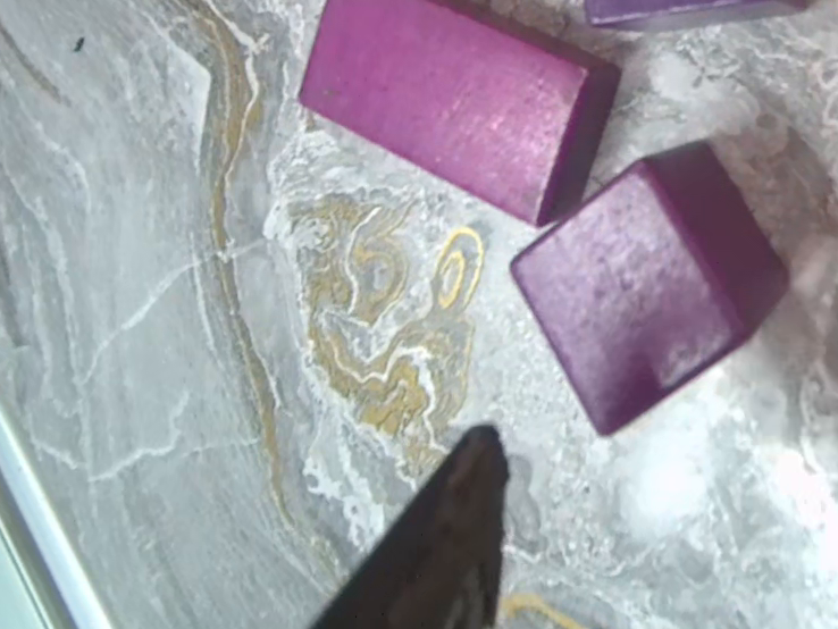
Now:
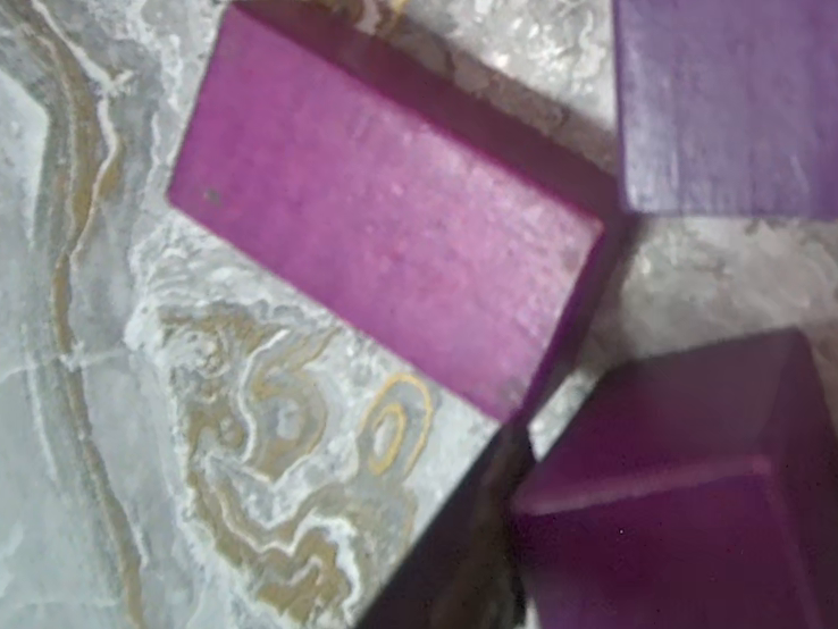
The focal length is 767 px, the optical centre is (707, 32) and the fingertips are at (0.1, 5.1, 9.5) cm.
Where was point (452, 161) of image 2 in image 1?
[488, 43]
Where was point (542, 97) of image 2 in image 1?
[550, 10]
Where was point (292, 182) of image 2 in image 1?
[382, 73]
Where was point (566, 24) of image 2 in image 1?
out of view
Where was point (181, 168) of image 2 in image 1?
[306, 80]
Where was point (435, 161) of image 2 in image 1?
[477, 44]
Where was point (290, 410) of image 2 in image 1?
[382, 268]
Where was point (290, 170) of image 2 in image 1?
[381, 65]
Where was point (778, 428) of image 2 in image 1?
[691, 167]
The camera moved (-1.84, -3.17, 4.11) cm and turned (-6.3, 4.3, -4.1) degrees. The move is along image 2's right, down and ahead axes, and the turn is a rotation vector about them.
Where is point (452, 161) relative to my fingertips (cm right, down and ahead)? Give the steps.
In image 1: (488, 43)
Lens distortion: small
Corrected for the turn = (488, 43) rotated by (6.3, -4.3, 4.1) degrees = (426, -61)
Parallax in y = -61 - 161 = -222 px
Pixels from centre = -61 - 32 = -93 px
Depth = (focal length * move down - pixels from centre * move ahead) / parallax = (767 * (-3.17) - (-93) * 4.11) / (-222) = (-2431.39 - (-382.23)) / (-222) = -2049.16 / (-222) = 9.2 cm
Right of the camera = (x - centre x) * depth / focal length = (452 - 707) * 9.2 / 767 = -3.1 cm
Down from the camera = (y - centre y) * depth / focal length = (161 - 32) * 9.2 / 767 = 1.5 cm
From the fingertips = (right, down, depth) - fingertips = (-3.1, 1.5, 9.2) - (0.1, 5.1, 9.5) = (-3.2, -3.6, -0.3) cm
Between the fingers? no
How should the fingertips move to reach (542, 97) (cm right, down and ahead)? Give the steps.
In image 1: (550, 10)
Lens distortion: small
Corrected for the turn = (550, 10) rotated by (6.3, -4.3, 4.1) degrees = (492, -90)
Parallax in y = -90 - 97 = -187 px
Pixels from centre = -90 - 32 = -122 px
Depth = (focal length * move down - pixels from centre * move ahead) / parallax = (767 * (-3.17) - (-122) * 4.11) / (-187) = (-2431.39 - (-501.42)) / (-187) = -1929.97 / (-187) = 10.3 cm
Right of the camera = (x - centre x) * depth / focal length = (542 - 707) * 10.3 / 767 = -2.2 cm
Down from the camera = (y - centre y) * depth / focal length = (97 - 32) * 10.3 / 767 = 0.9 cm
From the fingertips = (right, down, depth) - fingertips = (-2.2, 0.9, 10.3) - (0.1, 5.1, 9.5) = (-2.3, -4.2, 0.8) cm
Between the fingers? no
